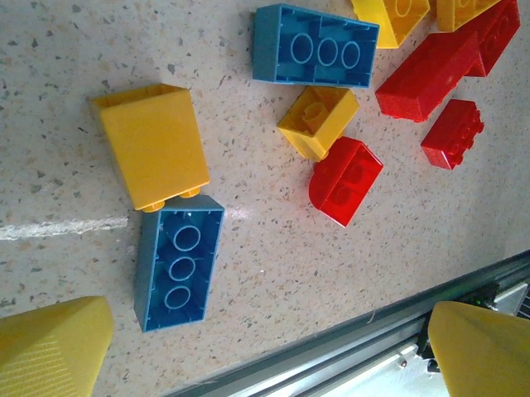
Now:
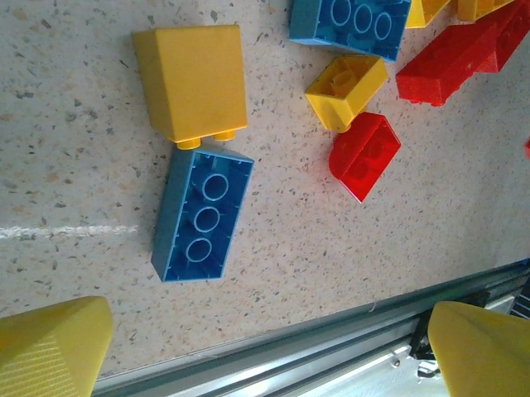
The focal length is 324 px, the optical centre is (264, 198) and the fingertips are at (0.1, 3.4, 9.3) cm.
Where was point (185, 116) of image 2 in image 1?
[143, 185]
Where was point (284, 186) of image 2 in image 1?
[265, 217]
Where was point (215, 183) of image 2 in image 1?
[187, 234]
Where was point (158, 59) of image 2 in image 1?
[107, 136]
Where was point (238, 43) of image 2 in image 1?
[190, 106]
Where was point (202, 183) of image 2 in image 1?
[173, 236]
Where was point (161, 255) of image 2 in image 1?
[141, 304]
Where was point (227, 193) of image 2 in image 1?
[200, 241]
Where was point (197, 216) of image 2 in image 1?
[171, 268]
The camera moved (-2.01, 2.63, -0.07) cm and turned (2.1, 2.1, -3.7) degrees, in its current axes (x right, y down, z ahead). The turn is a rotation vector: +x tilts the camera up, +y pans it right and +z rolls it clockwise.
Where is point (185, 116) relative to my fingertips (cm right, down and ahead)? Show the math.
In image 1: (143, 185)
Lens distortion: small
Without the rotation = (143, 185) rotated by (-2.1, -2.1, 3.7) degrees = (130, 189)
Parallax in y = 189 - 116 = 73 px
Pixels from centre = 189 - 198 = -9 px
Depth = (focal length · move down - pixels from centre · move ahead) / parallax = (324 · 2.63 - (-9) · (-0.07)) / 73 = (852.12 - 0.63) / 73 = 851.49 / 73 = 11.7 cm
Right of the camera = (x - centre x) · depth / focal length = (185 - 264) · 11.7 / 324 = -2.9 cm
Down from the camera = (y - centre y) · depth / focal length = (116 - 198) · 11.7 / 324 = -3.0 cm
From the fingertips = (right, down, depth) - fingertips = (-2.9, -3.0, 11.7) - (0.1, 3.4, 9.3) = (-3.0, -6.4, 2.4) cm
Is that point where the fingertips would close? no
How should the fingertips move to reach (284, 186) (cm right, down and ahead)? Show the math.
In image 1: (265, 217)
Lens distortion: small
Without the rotation = (265, 217) rotated by (-2.1, -2.1, 3.7) degrees = (251, 229)
Parallax in y = 229 - 186 = 43 px
Pixels from centre = 229 - 198 = 31 px
Depth = (focal length · move down - pixels from centre · move ahead) / parallax = (324 · 2.63 - 31 · (-0.07)) / 43 = (852.12 - (-2.17)) / 43 = 854.29 / 43 = 19.9 cm
Right of the camera = (x - centre x) · depth / focal length = (284 - 264) · 19.9 / 324 = 1.2 cm
Down from the camera = (y - centre y) · depth / focal length = (186 - 198) · 19.9 / 324 = -0.7 cm
From the fingertips = (right, down, depth) - fingertips = (1.2, -0.7, 19.9) - (0.1, 3.4, 9.3) = (1.1, -4.1, 10.6) cm
Is that point where the fingertips would close? no
